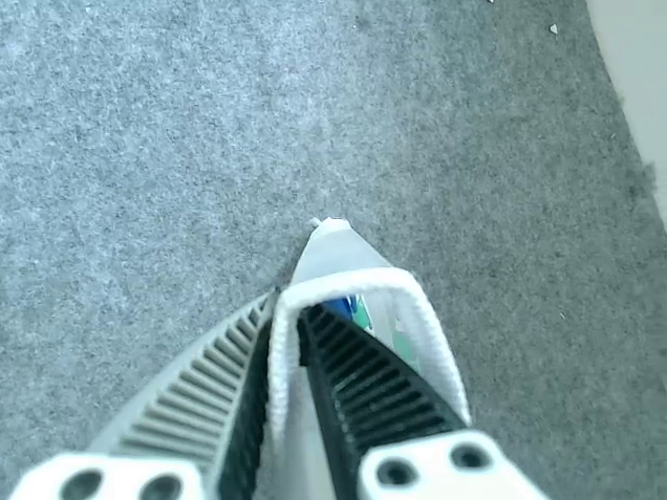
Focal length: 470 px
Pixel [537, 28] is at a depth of 36.4 cm.
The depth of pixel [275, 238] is 28.2 cm.
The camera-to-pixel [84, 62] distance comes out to 26.7 cm.
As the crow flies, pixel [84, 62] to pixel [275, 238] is 14.5 cm.
